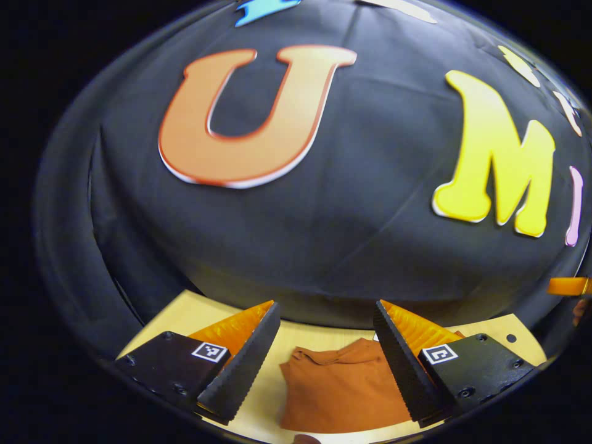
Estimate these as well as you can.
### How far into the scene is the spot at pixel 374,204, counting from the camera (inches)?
7.7 in

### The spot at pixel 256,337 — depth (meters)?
0.094 m

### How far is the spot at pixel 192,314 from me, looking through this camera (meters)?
0.401 m

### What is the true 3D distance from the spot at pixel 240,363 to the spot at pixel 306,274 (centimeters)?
21.8 cm

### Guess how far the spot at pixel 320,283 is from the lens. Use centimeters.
27.7 cm

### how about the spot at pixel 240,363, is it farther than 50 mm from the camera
Yes

